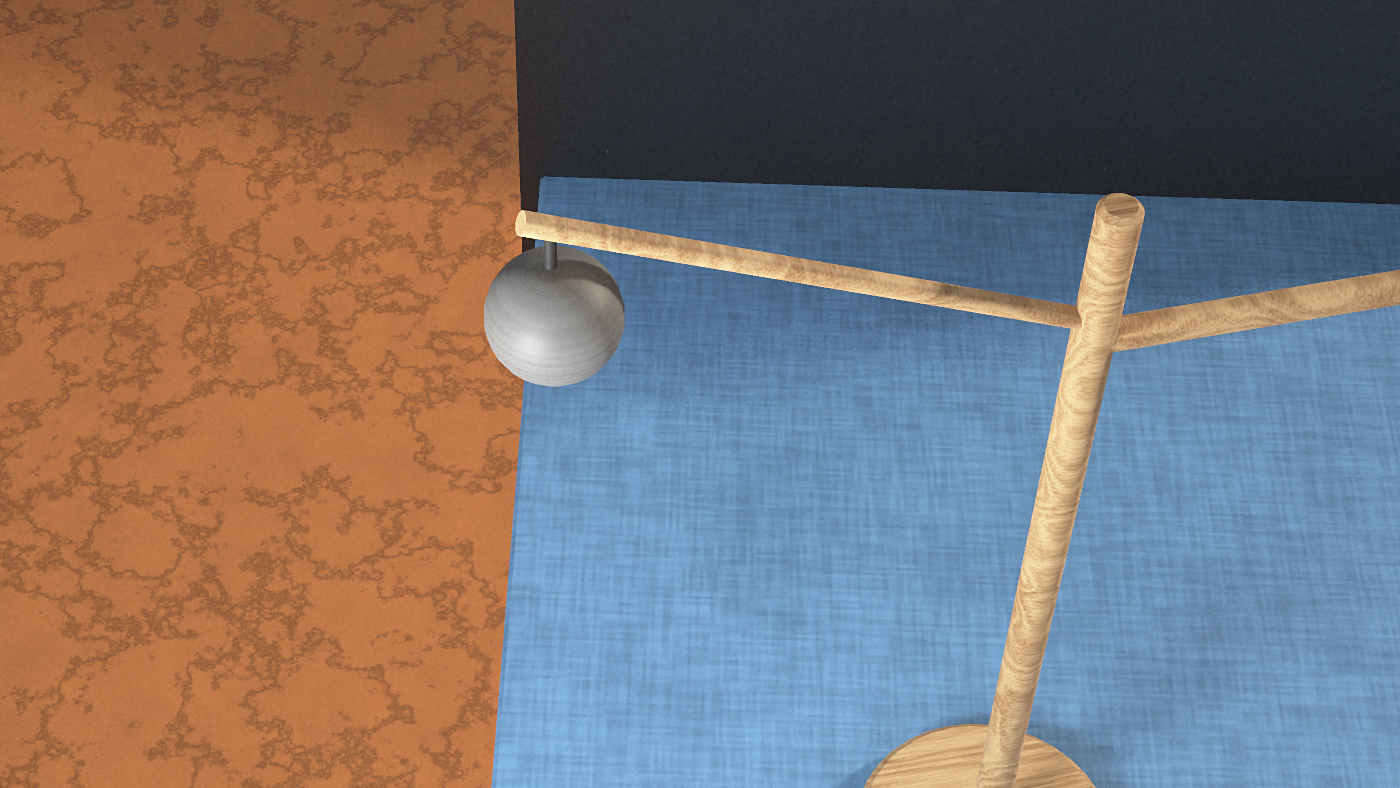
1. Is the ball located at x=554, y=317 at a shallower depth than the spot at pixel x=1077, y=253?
Yes.
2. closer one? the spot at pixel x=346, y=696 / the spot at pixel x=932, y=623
The spot at pixel x=932, y=623.
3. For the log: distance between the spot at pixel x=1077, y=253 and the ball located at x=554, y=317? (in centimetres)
About 57 centimetres.
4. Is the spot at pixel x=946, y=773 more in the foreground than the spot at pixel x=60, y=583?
Yes.
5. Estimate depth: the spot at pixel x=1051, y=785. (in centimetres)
About 102 centimetres.
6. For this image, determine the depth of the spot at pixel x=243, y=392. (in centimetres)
About 228 centimetres.
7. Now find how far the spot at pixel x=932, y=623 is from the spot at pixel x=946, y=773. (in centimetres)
About 8 centimetres.
